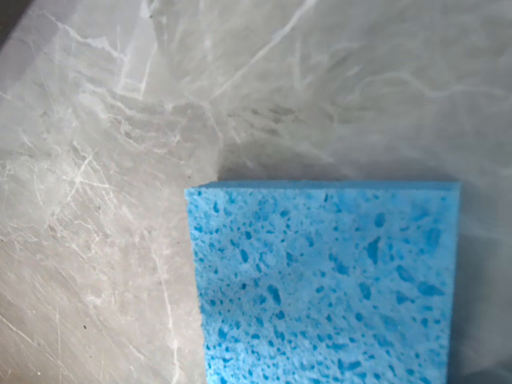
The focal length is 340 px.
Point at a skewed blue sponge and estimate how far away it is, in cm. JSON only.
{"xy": [325, 263], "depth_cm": 9.1}
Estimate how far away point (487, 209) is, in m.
0.083
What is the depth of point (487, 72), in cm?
7.8
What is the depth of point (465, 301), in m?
0.090
